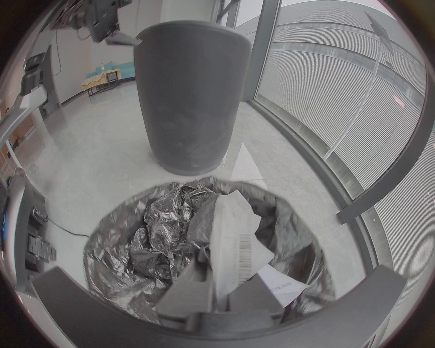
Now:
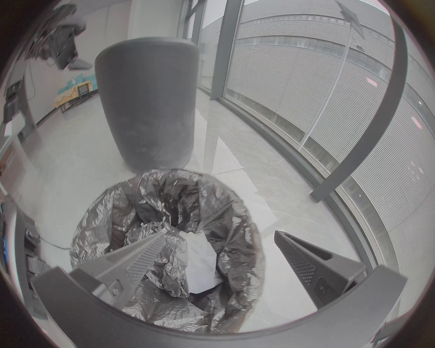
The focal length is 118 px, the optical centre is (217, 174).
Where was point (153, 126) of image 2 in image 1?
[196, 120]
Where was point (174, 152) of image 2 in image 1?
[210, 151]
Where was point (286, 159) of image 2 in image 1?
[316, 174]
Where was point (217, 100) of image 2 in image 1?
[248, 101]
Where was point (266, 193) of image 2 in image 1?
[296, 207]
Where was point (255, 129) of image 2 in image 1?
[286, 138]
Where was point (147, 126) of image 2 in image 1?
[189, 119]
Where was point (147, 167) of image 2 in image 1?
[179, 163]
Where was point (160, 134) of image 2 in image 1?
[201, 130]
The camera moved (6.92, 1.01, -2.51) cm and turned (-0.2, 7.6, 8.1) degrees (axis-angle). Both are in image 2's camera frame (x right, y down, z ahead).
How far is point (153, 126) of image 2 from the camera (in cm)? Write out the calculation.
Match in image 1: (196, 120)
Lens distortion: too large to triangulate
Depth by eye ≈ 28.4 cm
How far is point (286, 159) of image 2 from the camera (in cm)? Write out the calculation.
Match in image 1: (316, 174)
Lens distortion: too large to triangulate
Depth by eye ≈ 66.2 cm
